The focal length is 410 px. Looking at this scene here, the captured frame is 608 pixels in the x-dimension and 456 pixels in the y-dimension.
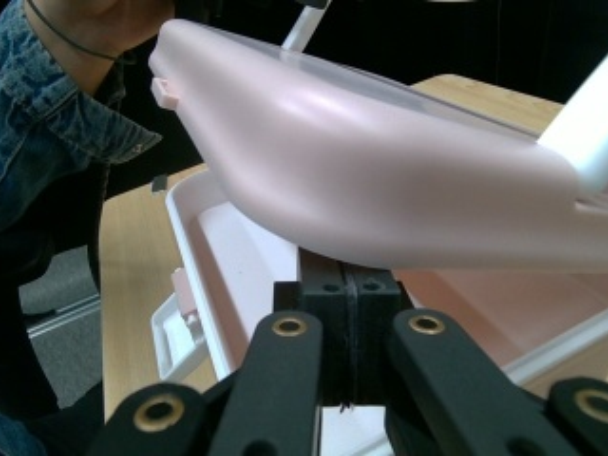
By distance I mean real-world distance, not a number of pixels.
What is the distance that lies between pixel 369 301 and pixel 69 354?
4.855 feet

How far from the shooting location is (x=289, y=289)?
9.1 centimetres

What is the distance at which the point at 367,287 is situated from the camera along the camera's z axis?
7.8 cm

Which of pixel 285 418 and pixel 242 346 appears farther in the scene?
pixel 242 346

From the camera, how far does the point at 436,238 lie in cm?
8.1

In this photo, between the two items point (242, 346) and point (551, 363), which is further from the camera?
point (242, 346)

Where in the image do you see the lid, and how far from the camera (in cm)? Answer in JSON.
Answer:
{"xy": [390, 181], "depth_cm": 7.4}

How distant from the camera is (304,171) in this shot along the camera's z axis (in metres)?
0.078

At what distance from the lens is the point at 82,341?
132.8cm

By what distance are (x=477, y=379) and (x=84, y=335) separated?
5.021 ft

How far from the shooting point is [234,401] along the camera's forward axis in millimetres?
53

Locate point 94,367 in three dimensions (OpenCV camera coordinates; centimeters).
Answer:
(-63.3, 42.1, 122.9)

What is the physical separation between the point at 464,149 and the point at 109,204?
0.574 m

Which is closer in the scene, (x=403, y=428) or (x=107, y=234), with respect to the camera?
(x=403, y=428)

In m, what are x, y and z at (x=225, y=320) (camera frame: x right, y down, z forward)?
(-0.039, 0.045, 0.202)

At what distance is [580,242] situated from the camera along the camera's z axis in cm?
9.6

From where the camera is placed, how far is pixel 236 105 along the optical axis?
0.098m
